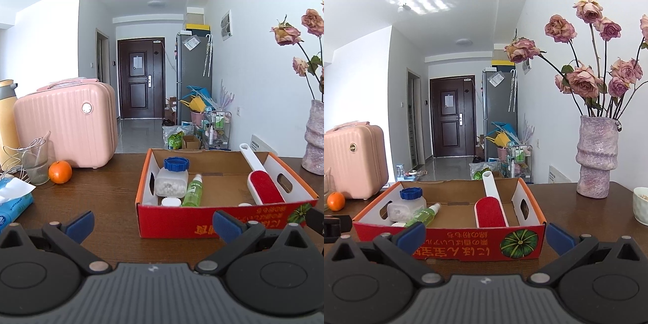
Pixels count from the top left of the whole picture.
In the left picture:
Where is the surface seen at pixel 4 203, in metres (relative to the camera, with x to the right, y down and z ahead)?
(-0.316, 0.082, 0.269)

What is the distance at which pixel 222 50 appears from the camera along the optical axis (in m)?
2.084

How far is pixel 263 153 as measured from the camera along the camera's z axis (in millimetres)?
455

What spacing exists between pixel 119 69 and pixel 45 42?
2.409 metres

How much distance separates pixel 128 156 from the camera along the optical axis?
59.5 cm

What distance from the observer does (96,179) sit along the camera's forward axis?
462 millimetres

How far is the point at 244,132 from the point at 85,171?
1552 millimetres

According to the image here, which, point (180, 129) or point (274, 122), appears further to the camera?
point (180, 129)

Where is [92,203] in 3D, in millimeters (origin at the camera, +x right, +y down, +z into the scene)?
(-148, 87, 368)

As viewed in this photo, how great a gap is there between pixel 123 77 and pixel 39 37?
2554 mm

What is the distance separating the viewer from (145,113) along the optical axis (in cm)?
473.7

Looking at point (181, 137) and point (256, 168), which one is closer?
point (256, 168)

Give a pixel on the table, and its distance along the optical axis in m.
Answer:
(110, 184), 0.439 m

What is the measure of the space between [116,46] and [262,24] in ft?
13.196

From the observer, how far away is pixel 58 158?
1.570 feet

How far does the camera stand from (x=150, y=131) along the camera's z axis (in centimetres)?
368.8

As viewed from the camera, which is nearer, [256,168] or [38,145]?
[256,168]

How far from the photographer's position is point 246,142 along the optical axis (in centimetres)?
160.7
